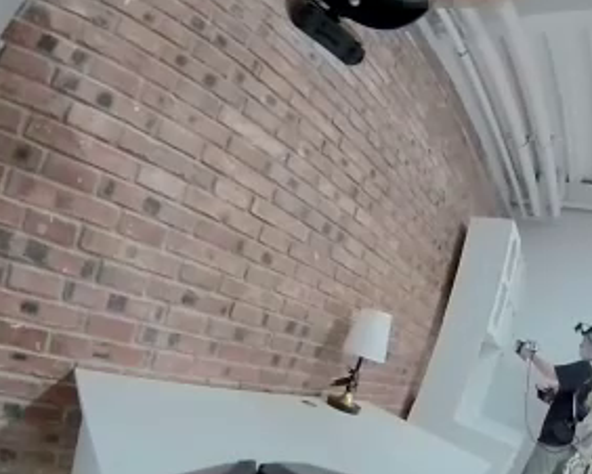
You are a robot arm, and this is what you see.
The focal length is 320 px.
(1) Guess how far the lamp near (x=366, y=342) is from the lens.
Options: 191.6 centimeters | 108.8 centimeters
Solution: 108.8 centimeters
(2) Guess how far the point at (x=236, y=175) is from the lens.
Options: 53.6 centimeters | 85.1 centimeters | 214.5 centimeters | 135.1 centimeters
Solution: 85.1 centimeters
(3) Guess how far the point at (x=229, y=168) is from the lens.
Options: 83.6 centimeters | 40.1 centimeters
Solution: 83.6 centimeters
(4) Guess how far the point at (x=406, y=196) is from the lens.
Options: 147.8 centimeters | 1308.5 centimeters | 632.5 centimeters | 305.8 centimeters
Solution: 147.8 centimeters
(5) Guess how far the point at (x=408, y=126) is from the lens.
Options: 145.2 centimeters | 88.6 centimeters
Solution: 145.2 centimeters
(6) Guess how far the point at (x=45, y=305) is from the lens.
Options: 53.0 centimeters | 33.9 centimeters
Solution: 53.0 centimeters
